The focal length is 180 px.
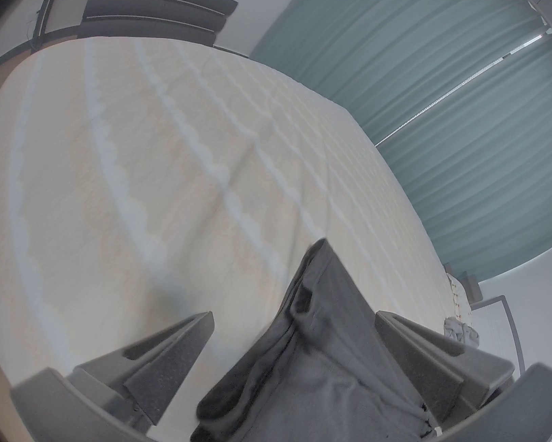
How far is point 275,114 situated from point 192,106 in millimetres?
162

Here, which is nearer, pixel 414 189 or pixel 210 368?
pixel 210 368

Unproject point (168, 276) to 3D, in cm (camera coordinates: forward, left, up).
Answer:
(9.8, 6.6, -3.3)

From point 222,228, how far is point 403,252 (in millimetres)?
461

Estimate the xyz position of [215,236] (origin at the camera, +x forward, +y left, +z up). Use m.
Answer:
(0.130, 0.045, -0.012)

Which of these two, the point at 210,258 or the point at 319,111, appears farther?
the point at 319,111

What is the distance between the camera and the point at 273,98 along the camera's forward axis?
32.9 cm

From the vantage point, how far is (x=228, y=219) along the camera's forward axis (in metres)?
0.143

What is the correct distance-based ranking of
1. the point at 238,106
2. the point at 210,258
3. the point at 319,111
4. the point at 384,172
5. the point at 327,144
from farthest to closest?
the point at 384,172
the point at 319,111
the point at 327,144
the point at 238,106
the point at 210,258

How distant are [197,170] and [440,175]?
166.6 centimetres

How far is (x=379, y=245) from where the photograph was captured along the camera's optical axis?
306mm

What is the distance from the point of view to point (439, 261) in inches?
35.59

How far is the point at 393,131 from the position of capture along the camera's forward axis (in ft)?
3.749

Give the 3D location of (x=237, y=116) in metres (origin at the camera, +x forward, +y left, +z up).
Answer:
(0.223, 0.054, 0.143)

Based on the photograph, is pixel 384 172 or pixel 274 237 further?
pixel 384 172

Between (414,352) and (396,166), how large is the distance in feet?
5.231

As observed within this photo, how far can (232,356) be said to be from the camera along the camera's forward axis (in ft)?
0.314

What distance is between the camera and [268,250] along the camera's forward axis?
15.3 cm

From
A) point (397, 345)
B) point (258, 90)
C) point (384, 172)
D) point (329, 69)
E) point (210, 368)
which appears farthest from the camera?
point (329, 69)

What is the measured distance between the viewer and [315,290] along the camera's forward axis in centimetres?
15.5

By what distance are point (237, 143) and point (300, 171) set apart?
9.6 centimetres

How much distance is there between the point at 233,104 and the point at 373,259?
1.078ft

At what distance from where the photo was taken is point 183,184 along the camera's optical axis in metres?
0.131
